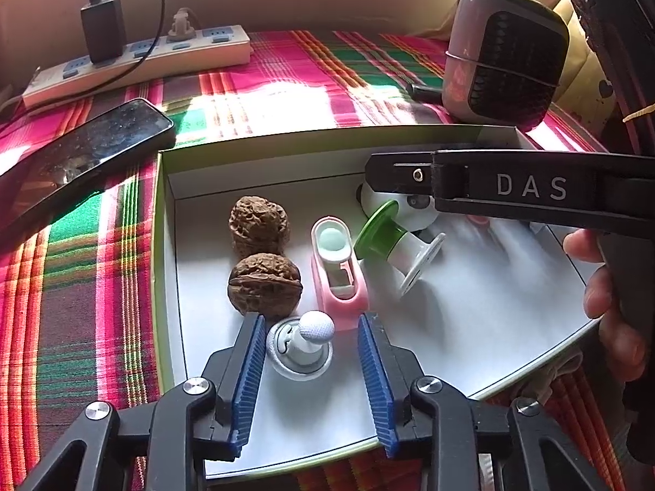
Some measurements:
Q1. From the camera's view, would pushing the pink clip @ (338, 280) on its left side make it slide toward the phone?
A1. no

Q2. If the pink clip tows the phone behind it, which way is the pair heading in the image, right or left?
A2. right

